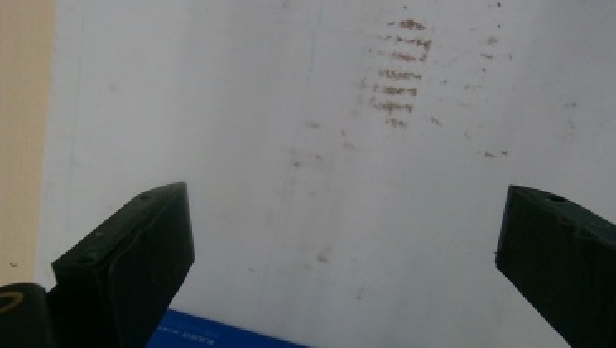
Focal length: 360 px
how much behind the spot at pixel column 543, row 88 is the spot at pixel column 50, row 199
Use mm. No need to be exact. -> 67 millimetres
Determine whether the spot at pixel column 489, row 90 is positioned at a distance of less than 400 millimetres from the camera. (yes/no) -> yes
What is the distance between the camera and the spot at pixel column 600, row 156, in mm? No need to be exact. -> 241 millimetres
Let me check the distance from the spot at pixel column 65, row 72 to the spot at pixel column 272, row 67. Use mm. No need to be exact. -> 169 millimetres
